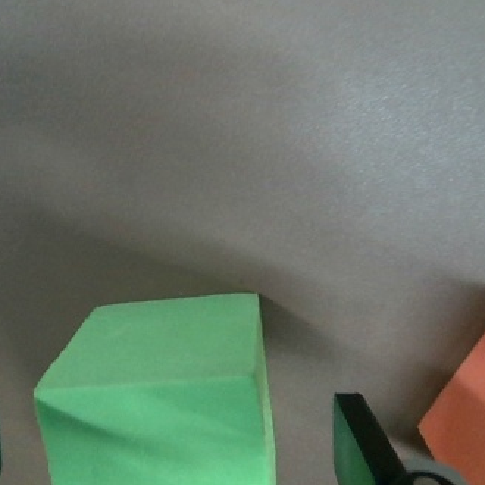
From the camera, how far is the green block @ (x=153, y=400)? Reply in plain English.
The green block @ (x=153, y=400) appears at a camera distance of 14.0 centimeters.
Q: lateral offset of the green block @ (x=153, y=400) from the end effector's fingertips. Reply in plain English.
For the fingers to line up with the green block @ (x=153, y=400), the hand should shift 0.2 centimeters left.
Up or down relative to the camera picture to get the arm pointing at the green block @ (x=153, y=400)? Reply in plain English.
In image space, the end effector points at the green block @ (x=153, y=400) after moving up.
